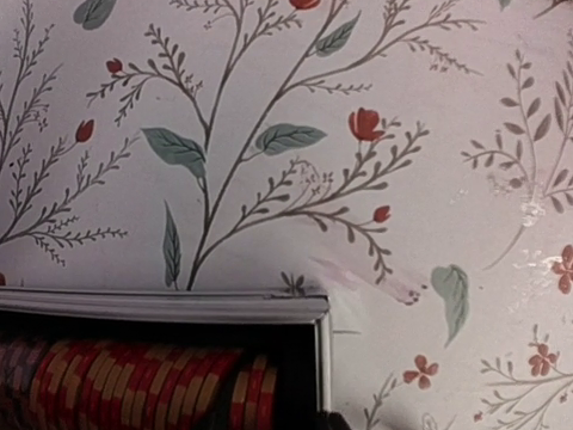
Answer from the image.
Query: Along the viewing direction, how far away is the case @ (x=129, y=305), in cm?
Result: 10.7 cm
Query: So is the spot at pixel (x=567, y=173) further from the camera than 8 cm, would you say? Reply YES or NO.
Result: YES
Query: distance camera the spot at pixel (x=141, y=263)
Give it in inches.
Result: 5.5 in
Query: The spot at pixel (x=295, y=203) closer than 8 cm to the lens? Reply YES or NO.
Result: NO
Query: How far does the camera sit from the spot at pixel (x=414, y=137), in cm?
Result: 13.3 cm
